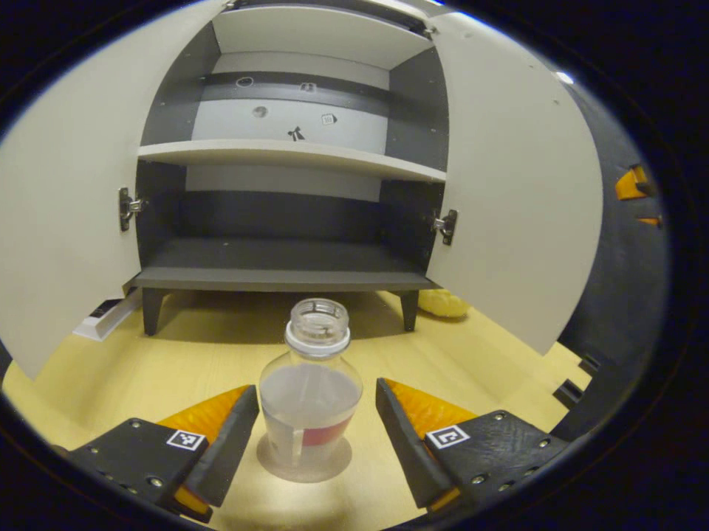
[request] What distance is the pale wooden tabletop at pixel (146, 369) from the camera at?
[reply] 7.4 in
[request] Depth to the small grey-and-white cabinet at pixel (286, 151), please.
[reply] 10.2 in
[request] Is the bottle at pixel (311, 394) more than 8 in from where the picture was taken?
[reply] nope
